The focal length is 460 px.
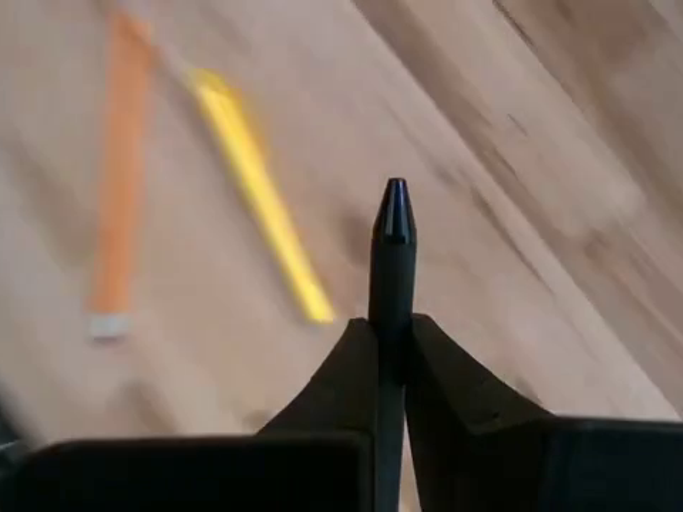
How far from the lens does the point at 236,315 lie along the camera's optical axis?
238mm

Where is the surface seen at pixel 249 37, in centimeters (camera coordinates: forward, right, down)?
(21.3, -4.3, -10.2)

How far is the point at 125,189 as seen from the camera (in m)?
0.240

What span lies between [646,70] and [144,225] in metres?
0.239

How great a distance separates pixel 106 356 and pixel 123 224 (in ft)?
0.256

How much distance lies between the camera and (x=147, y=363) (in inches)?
10.02

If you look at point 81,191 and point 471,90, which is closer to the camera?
point 471,90

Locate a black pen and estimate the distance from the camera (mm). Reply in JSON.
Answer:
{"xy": [390, 249], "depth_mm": 92}

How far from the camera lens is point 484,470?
52 millimetres

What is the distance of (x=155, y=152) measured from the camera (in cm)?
23.3

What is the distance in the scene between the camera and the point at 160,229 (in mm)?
239

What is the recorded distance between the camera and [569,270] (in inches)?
7.83

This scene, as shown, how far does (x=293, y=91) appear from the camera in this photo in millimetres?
213

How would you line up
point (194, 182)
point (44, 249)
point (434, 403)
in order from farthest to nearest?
1. point (44, 249)
2. point (194, 182)
3. point (434, 403)

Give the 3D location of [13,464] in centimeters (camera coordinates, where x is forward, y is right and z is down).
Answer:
(27.0, -19.6, 12.4)

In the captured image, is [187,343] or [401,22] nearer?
[401,22]

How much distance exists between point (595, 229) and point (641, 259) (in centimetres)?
2.2

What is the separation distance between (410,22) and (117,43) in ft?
0.477
